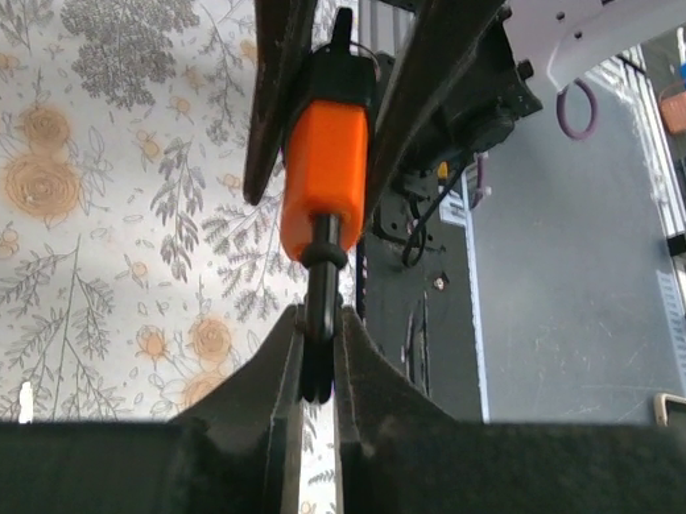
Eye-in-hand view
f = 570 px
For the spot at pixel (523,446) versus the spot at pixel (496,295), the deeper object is the spot at pixel (496,295).
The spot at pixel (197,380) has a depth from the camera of 35.7 cm.
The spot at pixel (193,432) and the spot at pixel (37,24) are 42.5 cm apart.
